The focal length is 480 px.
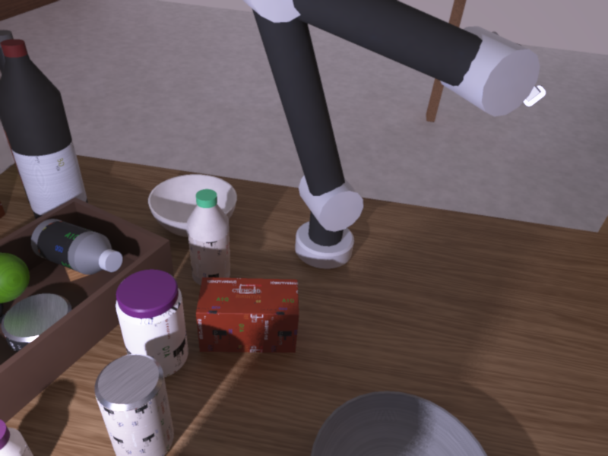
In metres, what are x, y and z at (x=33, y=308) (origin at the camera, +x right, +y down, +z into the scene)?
(-0.365, 0.109, 0.647)

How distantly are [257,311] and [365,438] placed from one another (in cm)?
20.1

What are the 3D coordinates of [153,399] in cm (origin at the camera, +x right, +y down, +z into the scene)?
(-14.8, 16.9, 47.3)

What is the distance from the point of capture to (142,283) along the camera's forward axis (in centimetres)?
57.2

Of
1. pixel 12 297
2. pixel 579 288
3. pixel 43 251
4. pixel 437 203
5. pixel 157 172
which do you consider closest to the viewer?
pixel 12 297

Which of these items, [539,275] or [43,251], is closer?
[43,251]

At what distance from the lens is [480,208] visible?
2.331 m

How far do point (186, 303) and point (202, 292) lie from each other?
10.2 cm

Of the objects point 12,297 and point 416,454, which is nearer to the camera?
point 416,454

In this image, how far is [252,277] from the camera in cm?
78.0

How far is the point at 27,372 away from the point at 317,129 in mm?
466

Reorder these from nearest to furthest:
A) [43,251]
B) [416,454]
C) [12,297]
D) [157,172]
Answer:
[416,454] → [12,297] → [43,251] → [157,172]

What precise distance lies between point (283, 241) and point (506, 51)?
18.93 inches

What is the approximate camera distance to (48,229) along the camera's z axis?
70.9 cm

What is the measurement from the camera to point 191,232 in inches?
27.46

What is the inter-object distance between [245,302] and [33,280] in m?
0.356

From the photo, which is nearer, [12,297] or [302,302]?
[12,297]

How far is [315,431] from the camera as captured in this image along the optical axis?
1.903 feet

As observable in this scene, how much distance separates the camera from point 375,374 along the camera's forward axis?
650mm

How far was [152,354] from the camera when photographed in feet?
1.912

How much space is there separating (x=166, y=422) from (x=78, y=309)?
0.194m

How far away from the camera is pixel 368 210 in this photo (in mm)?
950

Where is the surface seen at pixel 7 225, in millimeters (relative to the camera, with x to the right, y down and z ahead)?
(-517, -5, 836)
